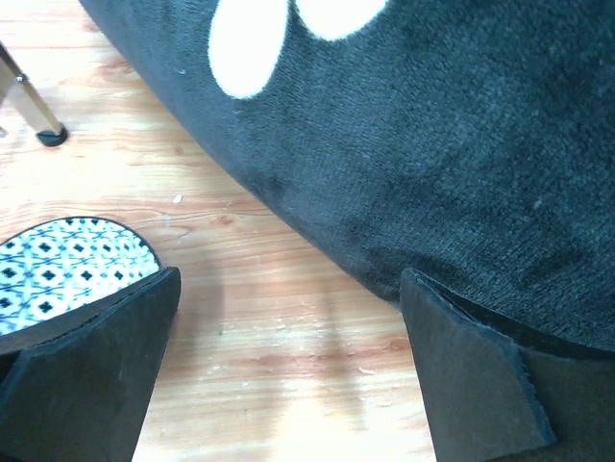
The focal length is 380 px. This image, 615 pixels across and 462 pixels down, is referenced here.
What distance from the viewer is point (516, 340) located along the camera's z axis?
7.8 cm

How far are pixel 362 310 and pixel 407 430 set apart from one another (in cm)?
8.2

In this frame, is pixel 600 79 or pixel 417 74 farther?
pixel 417 74

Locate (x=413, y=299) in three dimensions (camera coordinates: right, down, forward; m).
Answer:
(0.038, 0.025, 0.132)

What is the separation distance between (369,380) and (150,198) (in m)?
0.220

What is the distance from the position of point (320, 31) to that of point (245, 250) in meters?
0.192

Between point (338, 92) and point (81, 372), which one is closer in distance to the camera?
point (81, 372)

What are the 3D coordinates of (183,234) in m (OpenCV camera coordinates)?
(-0.096, 0.005, 0.293)

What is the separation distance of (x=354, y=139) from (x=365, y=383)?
180 millimetres

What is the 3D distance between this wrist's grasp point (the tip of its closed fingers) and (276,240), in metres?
0.149

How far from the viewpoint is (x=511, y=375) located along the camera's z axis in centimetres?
7.0

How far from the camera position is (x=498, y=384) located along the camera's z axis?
7.5 centimetres

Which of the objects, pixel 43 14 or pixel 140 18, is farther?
pixel 43 14

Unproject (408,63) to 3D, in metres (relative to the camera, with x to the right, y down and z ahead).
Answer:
(0.031, -0.050, 0.112)

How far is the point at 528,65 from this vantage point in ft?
0.311

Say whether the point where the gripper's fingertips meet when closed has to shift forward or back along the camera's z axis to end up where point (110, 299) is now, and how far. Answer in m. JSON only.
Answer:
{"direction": "back", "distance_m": 0.043}

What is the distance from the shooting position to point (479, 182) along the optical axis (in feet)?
0.379

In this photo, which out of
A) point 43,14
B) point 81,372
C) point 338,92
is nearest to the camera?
point 81,372

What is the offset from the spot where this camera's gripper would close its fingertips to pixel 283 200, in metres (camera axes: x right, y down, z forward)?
(-0.004, -0.034, 0.043)

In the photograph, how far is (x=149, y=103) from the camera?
35.4 cm

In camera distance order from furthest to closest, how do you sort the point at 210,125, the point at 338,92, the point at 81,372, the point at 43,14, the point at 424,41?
1. the point at 43,14
2. the point at 210,125
3. the point at 338,92
4. the point at 424,41
5. the point at 81,372

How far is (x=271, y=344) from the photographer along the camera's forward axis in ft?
0.851

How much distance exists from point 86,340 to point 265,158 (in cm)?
11.3

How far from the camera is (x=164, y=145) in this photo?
1.089 ft

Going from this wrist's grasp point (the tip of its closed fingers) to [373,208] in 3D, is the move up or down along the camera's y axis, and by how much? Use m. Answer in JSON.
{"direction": "up", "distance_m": 0.028}

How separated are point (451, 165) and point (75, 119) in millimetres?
348

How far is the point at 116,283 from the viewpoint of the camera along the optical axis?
25.9 centimetres
